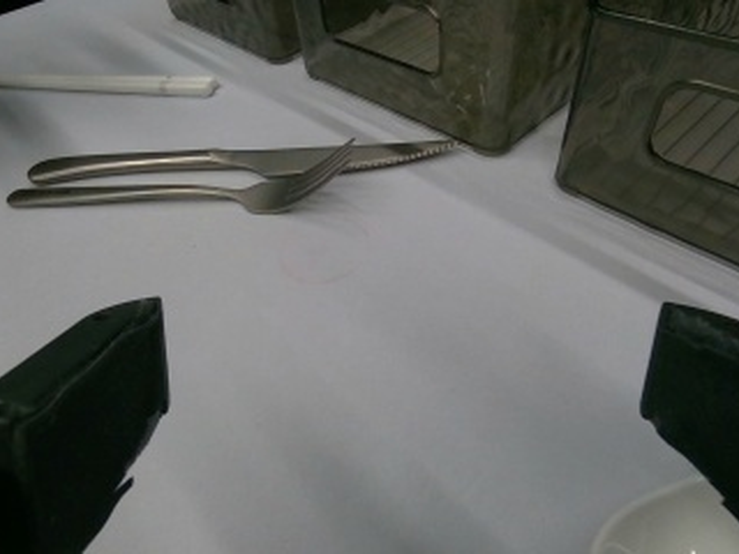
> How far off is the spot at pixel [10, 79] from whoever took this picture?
roughly 0.356 metres
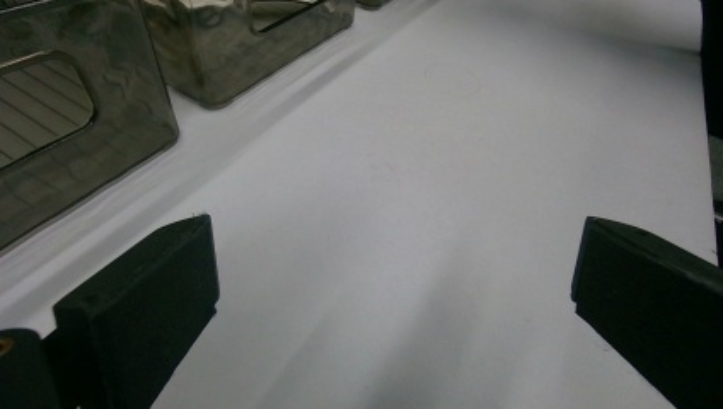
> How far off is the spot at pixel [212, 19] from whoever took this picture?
roughly 0.176 metres
